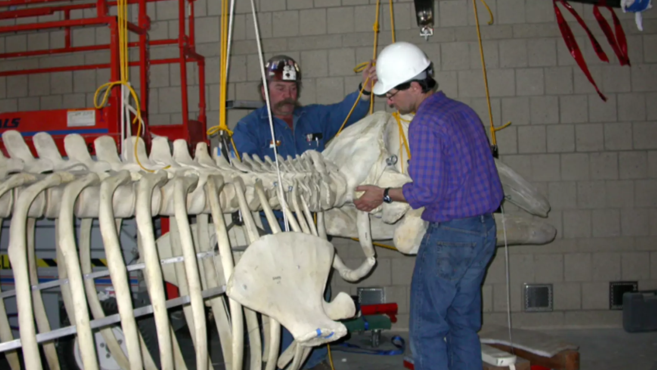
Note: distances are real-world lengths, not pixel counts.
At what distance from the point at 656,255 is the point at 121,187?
492 centimetres

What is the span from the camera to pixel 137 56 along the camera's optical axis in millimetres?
5461

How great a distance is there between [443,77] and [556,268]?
84.3 inches

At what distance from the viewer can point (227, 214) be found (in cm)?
295

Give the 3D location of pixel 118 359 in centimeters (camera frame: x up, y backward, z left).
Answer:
(-82, -243, 98)

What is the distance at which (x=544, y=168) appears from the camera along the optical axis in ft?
16.4

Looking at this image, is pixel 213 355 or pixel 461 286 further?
pixel 213 355

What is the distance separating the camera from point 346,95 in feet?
16.6

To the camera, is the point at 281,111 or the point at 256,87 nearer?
the point at 281,111

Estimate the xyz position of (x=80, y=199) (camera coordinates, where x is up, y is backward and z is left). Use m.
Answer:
(-0.06, -2.07, 0.99)

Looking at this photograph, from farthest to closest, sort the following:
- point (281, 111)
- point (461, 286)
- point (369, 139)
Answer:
1. point (281, 111)
2. point (369, 139)
3. point (461, 286)

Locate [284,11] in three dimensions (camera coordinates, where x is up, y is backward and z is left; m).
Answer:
(1.71, -5.14, 0.43)

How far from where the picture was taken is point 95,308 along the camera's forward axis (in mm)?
2318

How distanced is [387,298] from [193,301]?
340 cm

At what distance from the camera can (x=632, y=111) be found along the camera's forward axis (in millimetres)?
4961

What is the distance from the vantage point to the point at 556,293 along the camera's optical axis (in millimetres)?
5020

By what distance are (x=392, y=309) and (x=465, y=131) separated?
8.16ft

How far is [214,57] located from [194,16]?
19.1 inches

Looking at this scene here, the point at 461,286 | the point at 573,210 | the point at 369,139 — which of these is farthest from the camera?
the point at 573,210

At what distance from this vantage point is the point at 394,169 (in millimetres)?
3346

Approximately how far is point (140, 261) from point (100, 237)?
1228 mm

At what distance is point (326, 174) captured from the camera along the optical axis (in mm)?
3168
